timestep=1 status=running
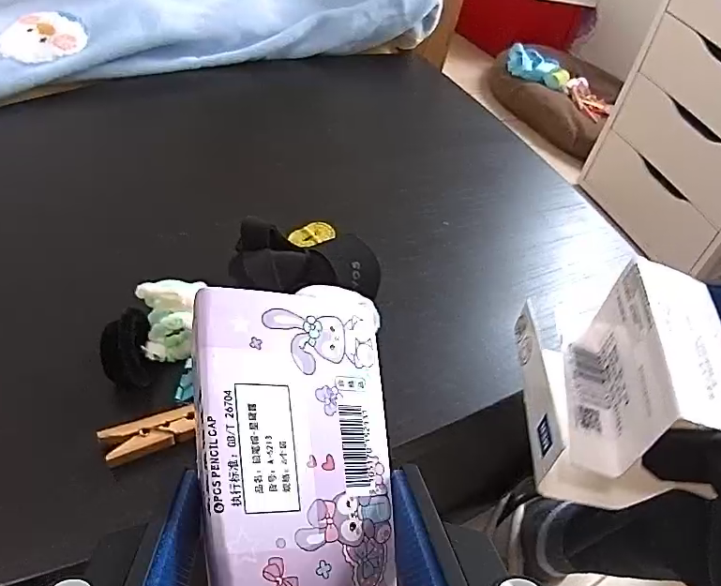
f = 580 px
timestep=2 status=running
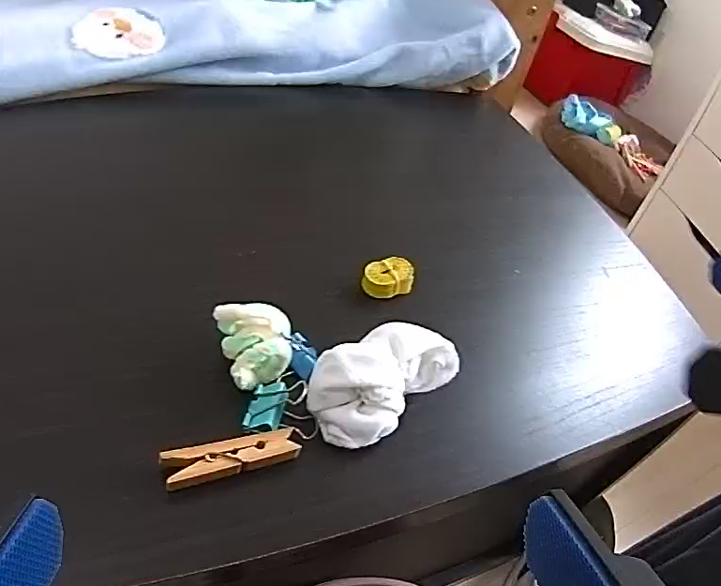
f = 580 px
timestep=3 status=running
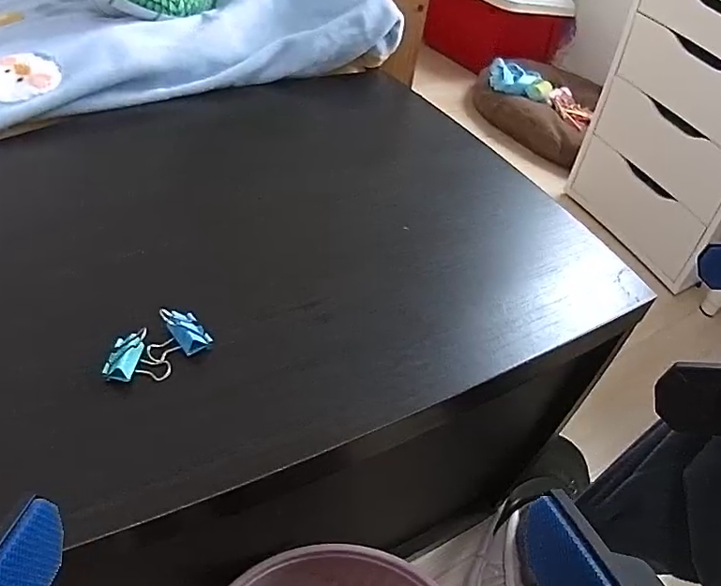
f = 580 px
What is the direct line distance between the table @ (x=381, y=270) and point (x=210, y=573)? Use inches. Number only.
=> 9.5
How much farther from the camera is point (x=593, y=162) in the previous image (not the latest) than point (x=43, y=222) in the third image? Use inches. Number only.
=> 37.9
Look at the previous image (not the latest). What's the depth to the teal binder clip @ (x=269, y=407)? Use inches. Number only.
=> 10.0
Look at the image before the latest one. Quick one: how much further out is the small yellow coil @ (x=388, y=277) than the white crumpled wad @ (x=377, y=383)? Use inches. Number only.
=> 3.1
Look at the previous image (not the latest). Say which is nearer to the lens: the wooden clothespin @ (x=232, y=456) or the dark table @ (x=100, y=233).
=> wooden clothespin
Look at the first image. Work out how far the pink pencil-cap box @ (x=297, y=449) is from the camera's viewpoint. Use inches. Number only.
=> 4.1
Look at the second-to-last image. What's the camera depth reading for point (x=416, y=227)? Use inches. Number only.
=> 15.6
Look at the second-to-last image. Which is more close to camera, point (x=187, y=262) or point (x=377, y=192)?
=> point (x=187, y=262)
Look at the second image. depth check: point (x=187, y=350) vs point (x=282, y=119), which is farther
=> point (x=282, y=119)
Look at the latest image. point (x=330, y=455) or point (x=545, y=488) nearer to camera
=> point (x=330, y=455)
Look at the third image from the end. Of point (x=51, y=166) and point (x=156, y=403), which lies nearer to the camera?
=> point (x=156, y=403)
